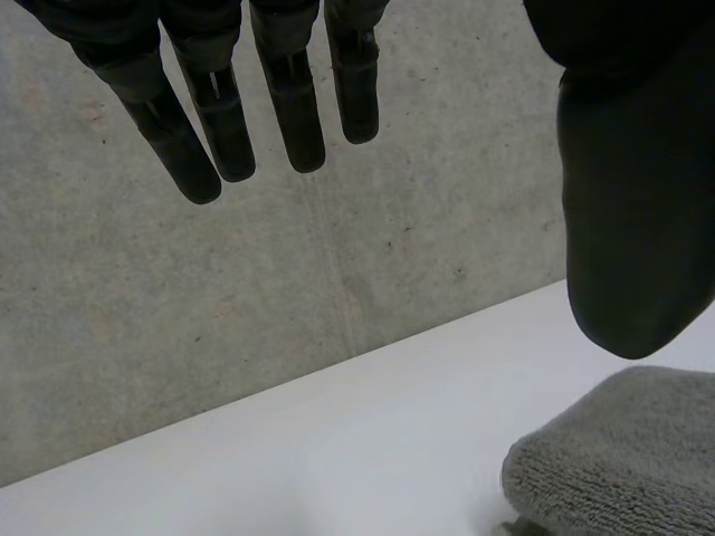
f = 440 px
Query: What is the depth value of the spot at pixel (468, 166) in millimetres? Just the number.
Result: 731
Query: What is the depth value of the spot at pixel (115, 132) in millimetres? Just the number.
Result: 541
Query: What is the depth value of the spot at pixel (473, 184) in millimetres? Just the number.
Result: 736
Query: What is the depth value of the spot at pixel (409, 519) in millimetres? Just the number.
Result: 319
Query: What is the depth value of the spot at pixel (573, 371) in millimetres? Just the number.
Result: 475
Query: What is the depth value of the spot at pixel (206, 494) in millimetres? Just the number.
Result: 410
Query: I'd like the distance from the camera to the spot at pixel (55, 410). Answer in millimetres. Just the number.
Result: 538
